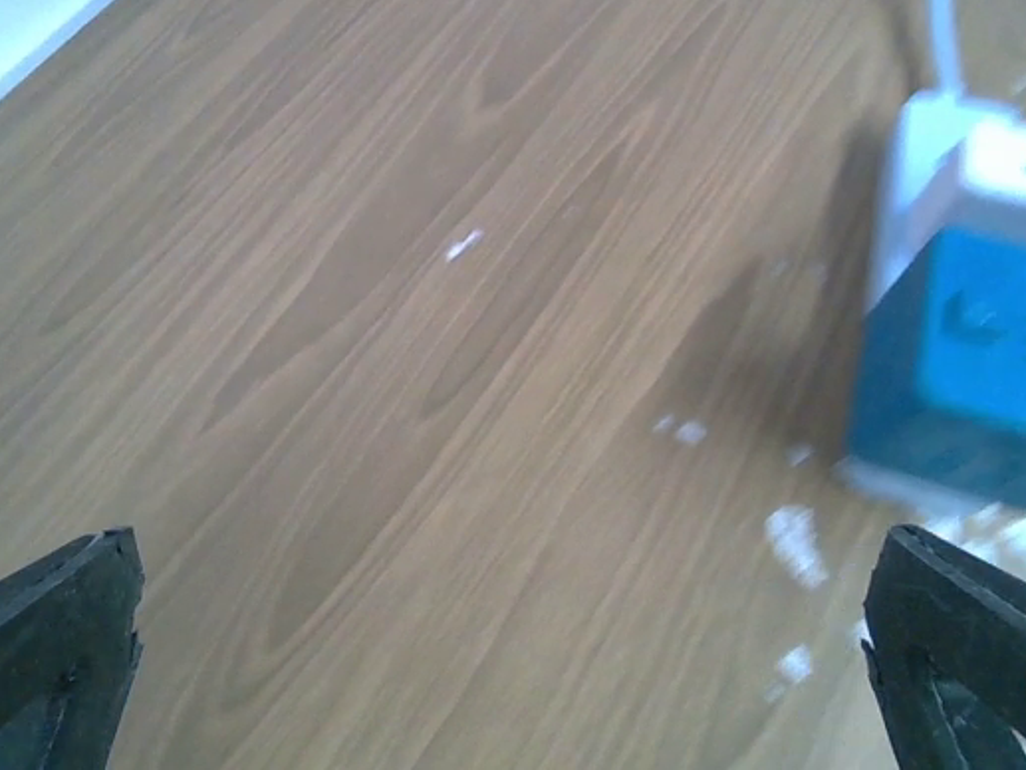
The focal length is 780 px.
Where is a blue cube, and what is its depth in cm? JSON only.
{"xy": [1003, 364], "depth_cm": 20.9}
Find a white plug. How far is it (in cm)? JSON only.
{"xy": [971, 177], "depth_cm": 24.9}
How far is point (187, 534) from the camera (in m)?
0.288
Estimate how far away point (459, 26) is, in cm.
40.5
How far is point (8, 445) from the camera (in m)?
0.309
